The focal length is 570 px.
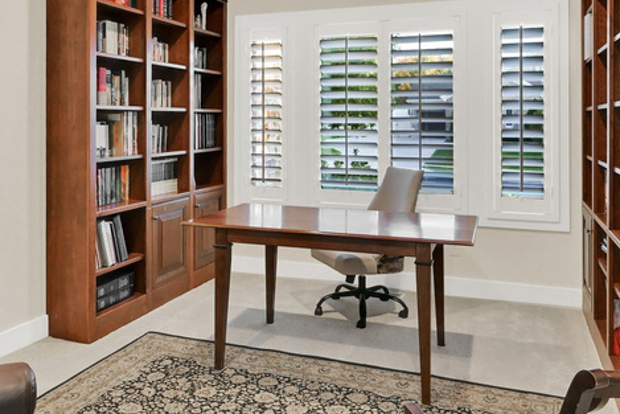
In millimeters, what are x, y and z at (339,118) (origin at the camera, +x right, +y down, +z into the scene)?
(234, -752, 4680)

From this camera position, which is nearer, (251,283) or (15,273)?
(15,273)

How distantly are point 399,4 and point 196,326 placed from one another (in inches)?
111

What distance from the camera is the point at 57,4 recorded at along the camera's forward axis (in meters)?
3.32

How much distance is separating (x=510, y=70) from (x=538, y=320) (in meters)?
1.76

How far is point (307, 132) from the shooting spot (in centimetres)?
479

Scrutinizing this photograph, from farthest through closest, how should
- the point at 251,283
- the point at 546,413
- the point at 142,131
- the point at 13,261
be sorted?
1. the point at 251,283
2. the point at 142,131
3. the point at 13,261
4. the point at 546,413

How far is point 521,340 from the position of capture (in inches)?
144

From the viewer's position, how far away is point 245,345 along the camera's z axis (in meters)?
3.53

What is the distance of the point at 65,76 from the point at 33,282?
1.25 meters

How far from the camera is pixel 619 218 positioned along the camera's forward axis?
117 inches

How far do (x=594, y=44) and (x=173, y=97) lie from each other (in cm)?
301

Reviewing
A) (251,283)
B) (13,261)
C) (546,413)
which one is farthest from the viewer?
(251,283)

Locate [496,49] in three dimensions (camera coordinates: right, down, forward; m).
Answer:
(1.38, -1.19, 4.18)

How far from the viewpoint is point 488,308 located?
167 inches

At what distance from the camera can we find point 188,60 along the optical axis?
432 cm

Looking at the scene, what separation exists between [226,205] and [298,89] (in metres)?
1.20

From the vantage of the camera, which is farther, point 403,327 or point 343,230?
point 403,327

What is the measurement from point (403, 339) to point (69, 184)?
2235mm

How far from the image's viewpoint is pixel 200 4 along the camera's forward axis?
15.1 ft

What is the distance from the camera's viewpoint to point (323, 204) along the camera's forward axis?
15.9 feet

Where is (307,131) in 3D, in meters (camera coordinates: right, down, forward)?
(-0.03, -0.66, 4.79)

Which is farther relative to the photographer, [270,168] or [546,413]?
[270,168]
